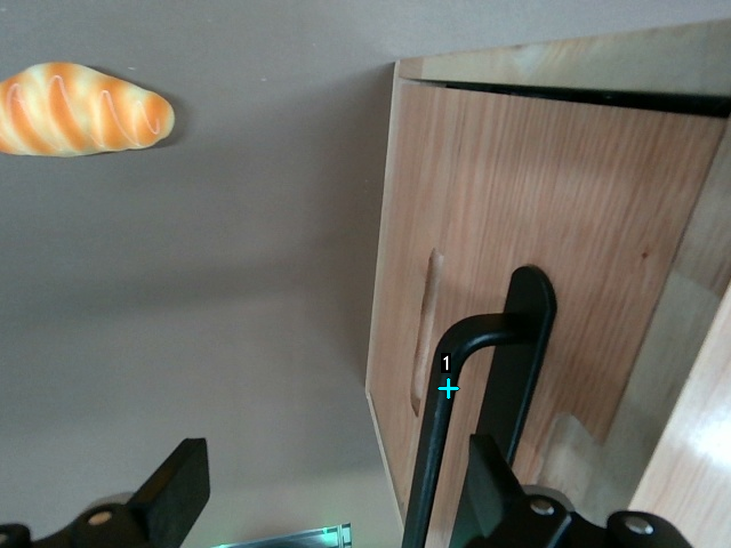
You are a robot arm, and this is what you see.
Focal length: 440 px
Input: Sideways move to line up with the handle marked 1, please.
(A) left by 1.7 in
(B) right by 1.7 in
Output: B
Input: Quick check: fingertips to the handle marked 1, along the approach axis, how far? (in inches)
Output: 0.4 in.
